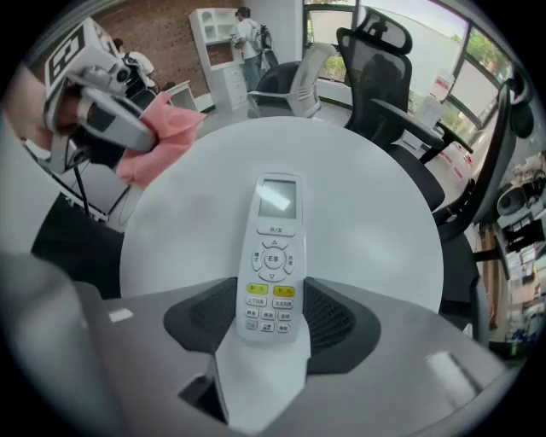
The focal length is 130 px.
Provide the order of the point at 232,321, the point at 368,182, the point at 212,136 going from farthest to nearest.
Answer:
the point at 212,136
the point at 368,182
the point at 232,321

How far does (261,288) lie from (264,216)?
63mm

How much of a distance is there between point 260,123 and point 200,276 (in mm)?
285

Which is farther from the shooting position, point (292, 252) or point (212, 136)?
point (212, 136)

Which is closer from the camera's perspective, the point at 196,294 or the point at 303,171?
the point at 196,294

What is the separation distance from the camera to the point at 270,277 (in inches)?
4.01

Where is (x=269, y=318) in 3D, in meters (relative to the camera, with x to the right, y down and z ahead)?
(-0.002, 0.085, 0.090)

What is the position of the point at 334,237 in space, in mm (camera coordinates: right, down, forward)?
(65, 22, 124)

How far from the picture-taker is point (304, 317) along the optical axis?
3.68 inches

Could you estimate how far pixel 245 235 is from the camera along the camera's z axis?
113 millimetres

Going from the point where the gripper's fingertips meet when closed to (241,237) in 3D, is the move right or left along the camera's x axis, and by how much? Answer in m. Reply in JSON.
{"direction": "left", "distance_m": 0.025}

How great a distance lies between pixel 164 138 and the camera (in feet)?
0.294

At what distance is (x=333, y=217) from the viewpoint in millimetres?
134

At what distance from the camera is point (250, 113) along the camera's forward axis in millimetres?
846

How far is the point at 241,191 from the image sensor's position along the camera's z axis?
160 millimetres

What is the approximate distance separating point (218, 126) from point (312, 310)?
2.407 metres

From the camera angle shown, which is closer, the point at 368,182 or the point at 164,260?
the point at 164,260

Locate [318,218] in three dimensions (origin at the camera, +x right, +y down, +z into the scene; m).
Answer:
(0.050, 0.002, 0.134)

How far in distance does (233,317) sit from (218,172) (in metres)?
0.183

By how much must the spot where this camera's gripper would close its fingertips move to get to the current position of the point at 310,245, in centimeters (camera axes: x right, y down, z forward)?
(4.5, -2.5, 1.5)

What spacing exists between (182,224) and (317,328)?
181 millimetres

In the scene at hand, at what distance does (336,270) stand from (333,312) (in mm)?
53

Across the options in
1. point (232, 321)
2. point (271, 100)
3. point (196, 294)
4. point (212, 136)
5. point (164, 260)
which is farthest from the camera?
point (271, 100)

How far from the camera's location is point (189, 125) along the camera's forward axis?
0.317ft

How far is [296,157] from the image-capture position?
180 millimetres

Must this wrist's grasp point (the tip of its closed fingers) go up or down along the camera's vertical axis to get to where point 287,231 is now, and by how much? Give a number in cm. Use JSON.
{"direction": "up", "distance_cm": 4.0}

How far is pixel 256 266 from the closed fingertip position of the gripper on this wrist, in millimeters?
13
